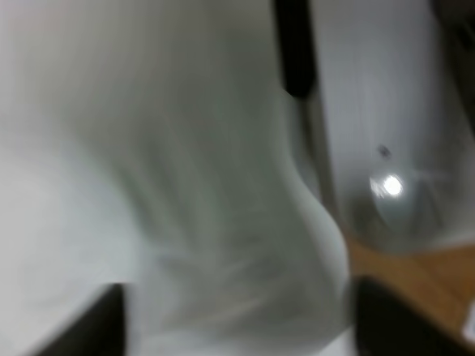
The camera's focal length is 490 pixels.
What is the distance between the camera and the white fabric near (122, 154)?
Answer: 23.1 centimeters
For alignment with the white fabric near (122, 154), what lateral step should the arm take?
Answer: 4.8 centimeters left
